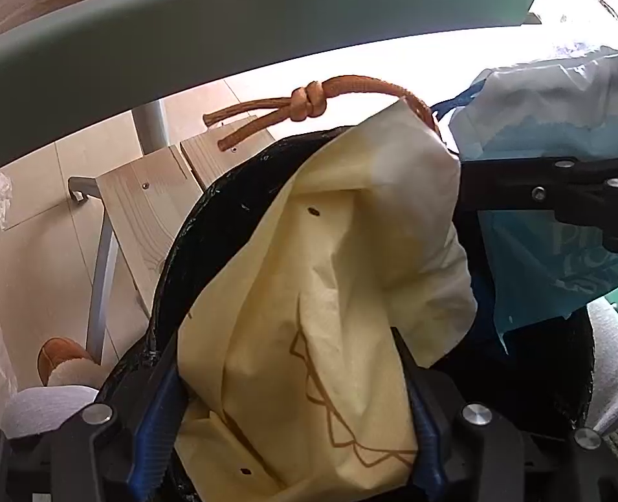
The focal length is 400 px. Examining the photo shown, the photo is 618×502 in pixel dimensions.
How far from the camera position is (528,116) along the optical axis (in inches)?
4.84

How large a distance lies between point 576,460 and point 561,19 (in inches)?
11.09

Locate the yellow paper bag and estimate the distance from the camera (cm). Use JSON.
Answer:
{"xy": [321, 314], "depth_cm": 8.1}

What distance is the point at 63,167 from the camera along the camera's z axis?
95.2cm

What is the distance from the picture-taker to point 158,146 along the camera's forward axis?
2.188 ft

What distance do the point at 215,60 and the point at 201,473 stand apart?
0.383ft

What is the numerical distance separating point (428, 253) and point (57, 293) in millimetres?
938

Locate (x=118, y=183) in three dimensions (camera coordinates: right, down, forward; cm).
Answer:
(-24.5, -8.7, 46.7)

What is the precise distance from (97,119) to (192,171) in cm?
40.8

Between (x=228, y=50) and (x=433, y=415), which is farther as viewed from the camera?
(x=228, y=50)

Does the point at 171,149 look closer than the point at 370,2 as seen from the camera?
No

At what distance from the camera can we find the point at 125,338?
771 mm

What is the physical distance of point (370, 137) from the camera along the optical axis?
0.305 ft

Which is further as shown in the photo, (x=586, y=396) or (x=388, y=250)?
(x=586, y=396)

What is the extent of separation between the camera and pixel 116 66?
9.1cm

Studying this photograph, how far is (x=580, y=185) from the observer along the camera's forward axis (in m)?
0.101

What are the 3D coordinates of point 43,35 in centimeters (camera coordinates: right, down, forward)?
(-6.6, -5.5, 7.3)

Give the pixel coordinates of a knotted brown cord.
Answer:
(309, 101)

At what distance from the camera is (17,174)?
0.917 m
